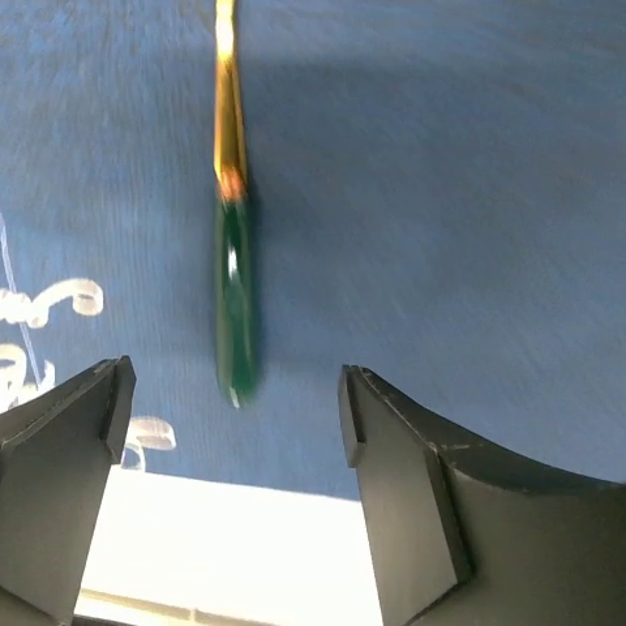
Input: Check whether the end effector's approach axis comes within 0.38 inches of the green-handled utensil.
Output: No.
